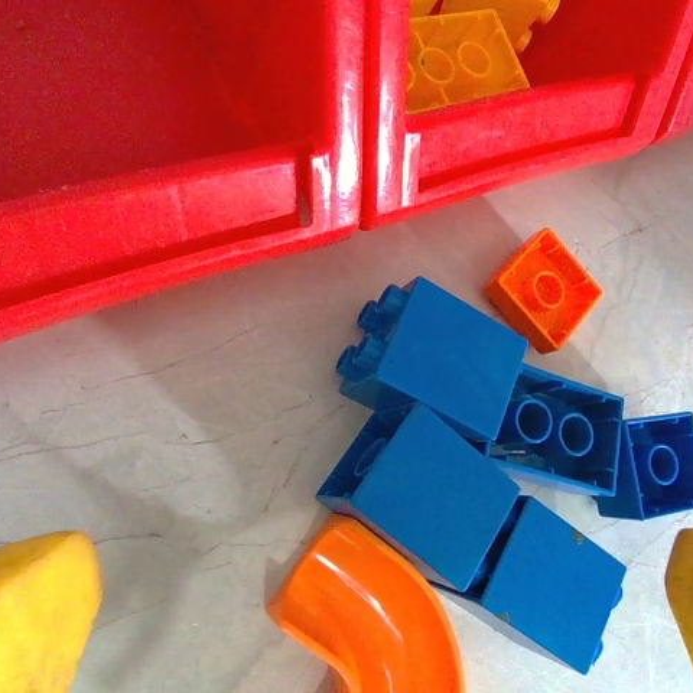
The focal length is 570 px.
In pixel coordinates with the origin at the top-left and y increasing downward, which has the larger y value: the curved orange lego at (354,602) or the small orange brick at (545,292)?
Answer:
the curved orange lego
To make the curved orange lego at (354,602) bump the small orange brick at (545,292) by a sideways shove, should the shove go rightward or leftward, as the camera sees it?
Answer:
rightward
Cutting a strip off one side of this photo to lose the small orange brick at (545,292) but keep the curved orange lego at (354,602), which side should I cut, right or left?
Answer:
right
